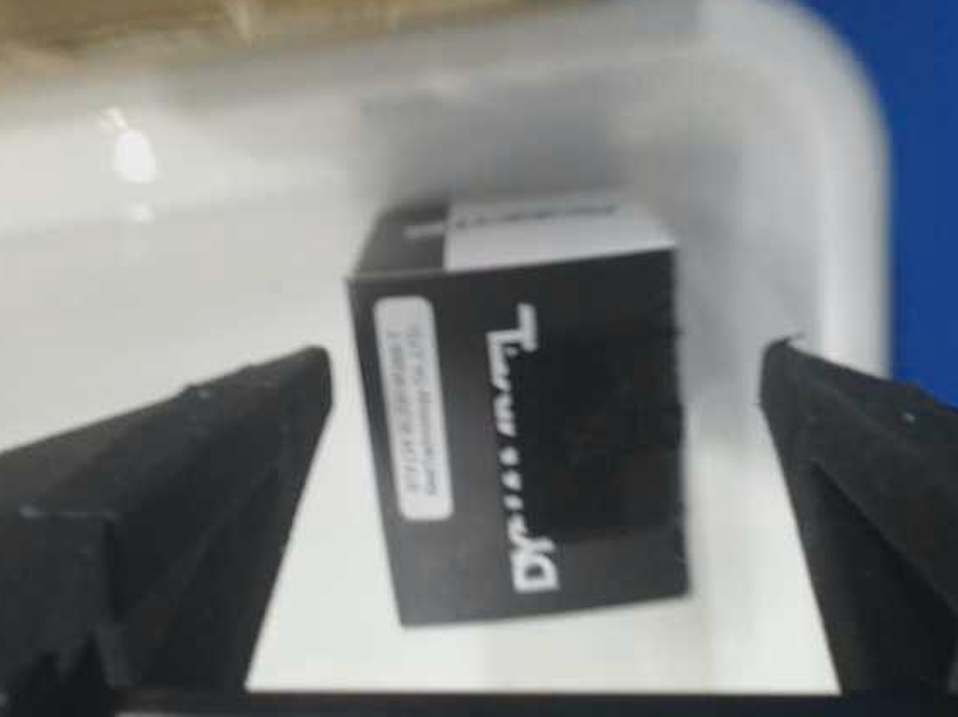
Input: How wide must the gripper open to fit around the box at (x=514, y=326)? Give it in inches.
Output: 1.8
